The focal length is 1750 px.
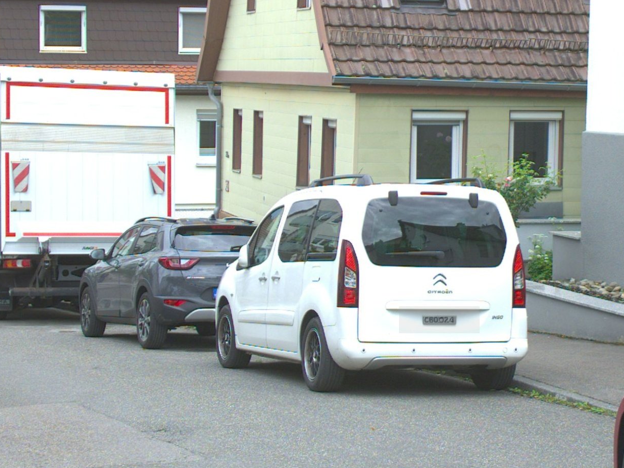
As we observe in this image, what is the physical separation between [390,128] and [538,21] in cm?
302

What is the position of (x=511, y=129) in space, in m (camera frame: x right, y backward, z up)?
(2.90, -25.35, 1.50)

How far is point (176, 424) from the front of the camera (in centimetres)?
1281

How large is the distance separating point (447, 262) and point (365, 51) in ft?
36.3

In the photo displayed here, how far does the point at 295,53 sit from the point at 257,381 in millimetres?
13542

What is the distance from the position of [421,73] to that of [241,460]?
1454 centimetres

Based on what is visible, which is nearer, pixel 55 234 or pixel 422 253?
pixel 422 253

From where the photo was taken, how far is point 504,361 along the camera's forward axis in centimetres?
1437

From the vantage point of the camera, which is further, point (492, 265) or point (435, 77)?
point (435, 77)

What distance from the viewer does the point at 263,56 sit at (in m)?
31.3

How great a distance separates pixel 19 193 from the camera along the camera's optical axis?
2413 cm

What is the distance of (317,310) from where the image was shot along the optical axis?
14861mm

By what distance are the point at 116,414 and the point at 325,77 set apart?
543 inches

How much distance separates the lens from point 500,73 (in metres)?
25.1

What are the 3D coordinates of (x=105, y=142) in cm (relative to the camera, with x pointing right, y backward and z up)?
(-293, -2487, 128)

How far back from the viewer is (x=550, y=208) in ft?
71.3

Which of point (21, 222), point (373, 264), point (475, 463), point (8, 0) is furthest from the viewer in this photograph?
point (8, 0)

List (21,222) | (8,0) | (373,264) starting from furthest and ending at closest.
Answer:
1. (8,0)
2. (21,222)
3. (373,264)

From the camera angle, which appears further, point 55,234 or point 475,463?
point 55,234

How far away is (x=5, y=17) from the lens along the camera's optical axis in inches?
1790

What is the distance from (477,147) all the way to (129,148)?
16.5 feet

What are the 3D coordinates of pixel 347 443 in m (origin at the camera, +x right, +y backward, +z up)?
(0.23, -11.47, -1.37)

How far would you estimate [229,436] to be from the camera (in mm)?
12010
